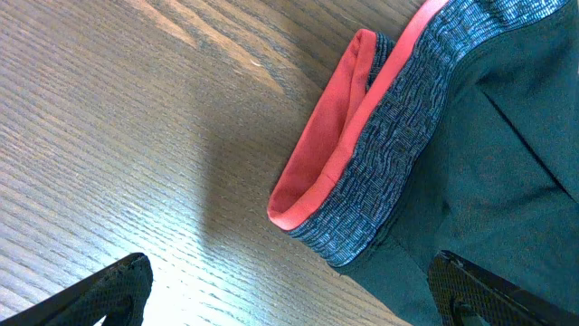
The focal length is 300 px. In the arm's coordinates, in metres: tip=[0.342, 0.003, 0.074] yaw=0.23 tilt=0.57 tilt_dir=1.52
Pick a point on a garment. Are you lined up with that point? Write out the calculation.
Garment: at (432, 166)
Spot straight below the gripper: (265, 231)
Gap right in the image ~ 0.109 m
Gap up in the image ~ 0.042 m
Image right, in the arm's axes = (cos(yaw), sin(yaw)) = (cos(0.23), sin(0.23)) = (0.974, 0.228)
Image up, in the arm's axes = (-sin(yaw), cos(yaw)) = (-0.228, 0.974)
Move = gap right * image right + gap up * image up = 0.109 * (0.974, 0.228) + 0.042 * (-0.228, 0.974) = (0.097, 0.066) m
Goal = tip + move = (0.342, 0.003) + (0.097, 0.066) = (0.439, 0.069) m
Length of the move = sqrt(0.097**2 + 0.066**2) = 0.117 m
Lined up (within 0.02 m)? 0.117 >= 0.02, so no
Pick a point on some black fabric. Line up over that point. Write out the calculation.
Black fabric: at (487, 206)
Spot straight below the gripper: (265, 231)
Gap right in the image ~ 0.148 m
Gap up in the image ~ 0.016 m
Image right, in the arm's axes = (cos(yaw), sin(yaw)) = (cos(0.23), sin(0.23)) = (0.974, 0.228)
Image up, in the arm's axes = (-sin(yaw), cos(yaw)) = (-0.228, 0.974)
Move = gap right * image right + gap up * image up = 0.148 * (0.974, 0.228) + 0.016 * (-0.228, 0.974) = (0.141, 0.049) m
Goal = tip + move = (0.342, 0.003) + (0.141, 0.049) = (0.483, 0.052) m
Length of the move = sqrt(0.141**2 + 0.049**2) = 0.149 m
Lined up before the move (within 0.02 m)? 0.149 >= 0.02, so no
